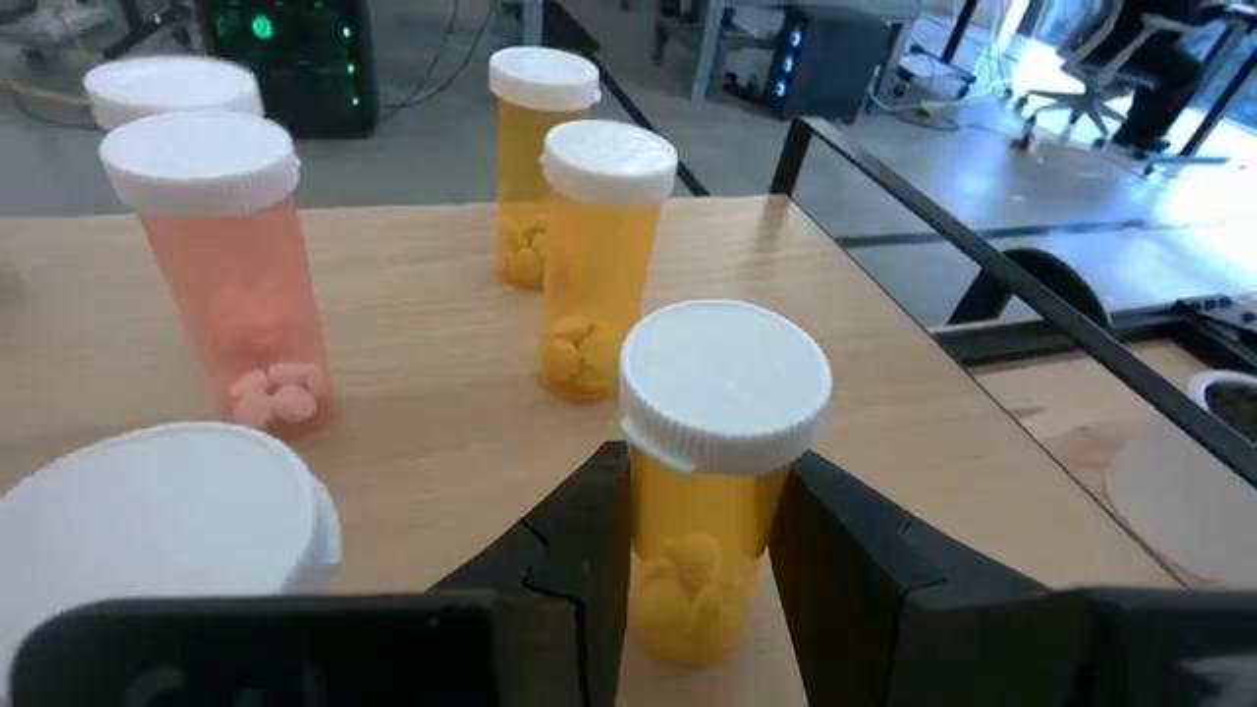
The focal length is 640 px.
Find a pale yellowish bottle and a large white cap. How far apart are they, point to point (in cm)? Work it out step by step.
Pale yellowish bottle: pixel (609, 163), depth ≈ 12.1 cm
Large white cap: pixel (727, 383), depth ≈ 8.0 cm
Offset in the image plane ≈ 4.4 cm
Depth offset = 12.1 − 8.0 = 4.1 cm
Total distance = √(offset in the image plane² + depth offset²) = √(4.4² + 4.1²) = 6.0 cm
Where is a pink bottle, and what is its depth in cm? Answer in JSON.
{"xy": [203, 165], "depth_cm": 9.8}
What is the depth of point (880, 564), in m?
0.064
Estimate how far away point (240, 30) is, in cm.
201.0
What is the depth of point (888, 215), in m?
2.530
